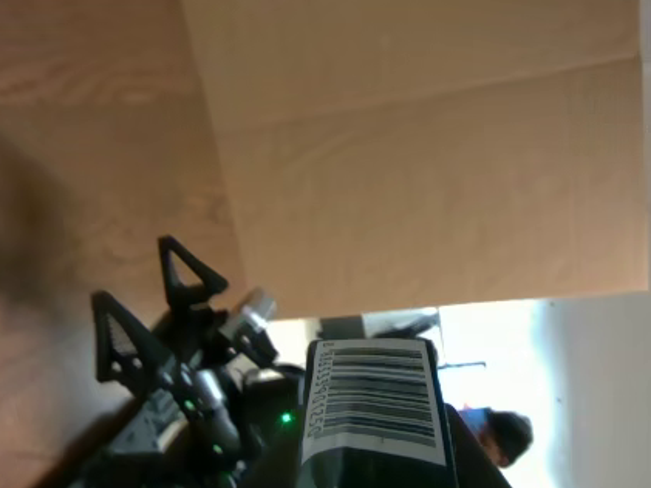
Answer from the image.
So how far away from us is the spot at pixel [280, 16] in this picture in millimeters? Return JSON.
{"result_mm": 916}
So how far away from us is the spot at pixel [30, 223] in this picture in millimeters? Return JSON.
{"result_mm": 552}
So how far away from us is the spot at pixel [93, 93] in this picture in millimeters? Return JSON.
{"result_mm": 677}
